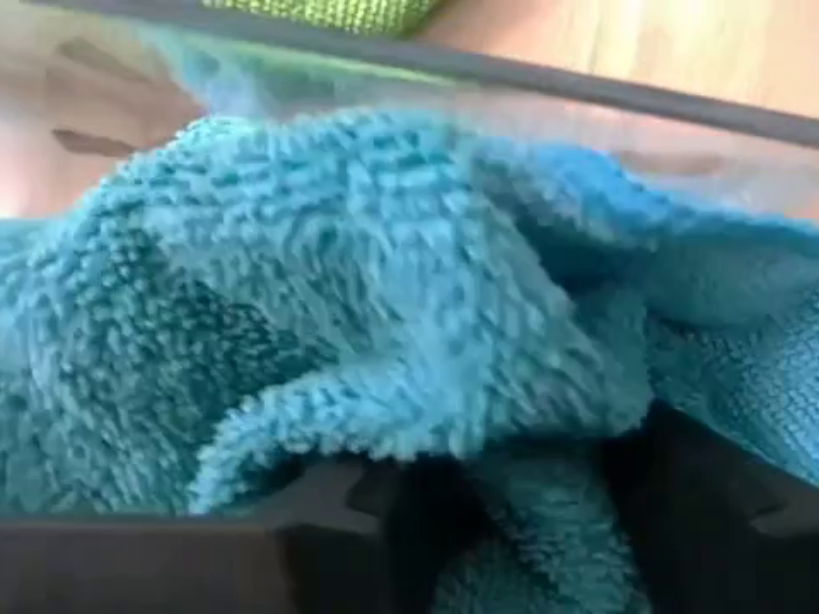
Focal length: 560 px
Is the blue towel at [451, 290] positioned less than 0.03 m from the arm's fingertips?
No
